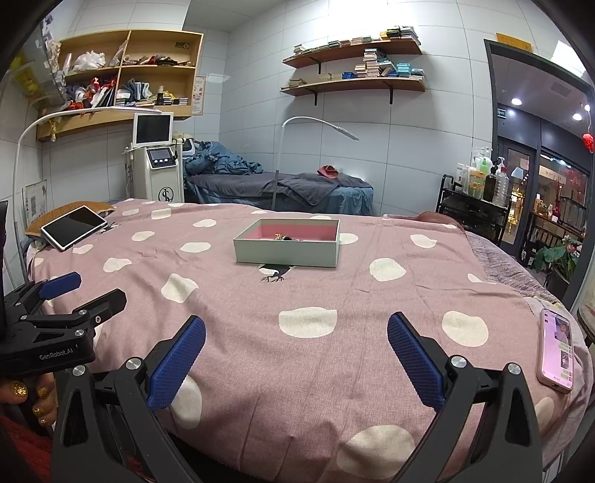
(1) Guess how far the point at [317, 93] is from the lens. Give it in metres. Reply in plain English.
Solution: Looking through the camera, the point at [317, 93] is about 1.631 m away.
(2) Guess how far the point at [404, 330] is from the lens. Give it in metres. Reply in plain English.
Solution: Looking through the camera, the point at [404, 330] is about 0.090 m away.
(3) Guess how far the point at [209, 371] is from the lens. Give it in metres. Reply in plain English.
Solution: Looking through the camera, the point at [209, 371] is about 0.188 m away.
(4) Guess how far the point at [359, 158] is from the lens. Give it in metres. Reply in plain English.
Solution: Looking through the camera, the point at [359, 158] is about 1.589 m away.
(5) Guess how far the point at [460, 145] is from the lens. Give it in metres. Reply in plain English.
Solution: Looking through the camera, the point at [460, 145] is about 1.050 m away.
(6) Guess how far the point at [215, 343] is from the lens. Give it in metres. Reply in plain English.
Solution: Looking through the camera, the point at [215, 343] is about 0.221 m away.
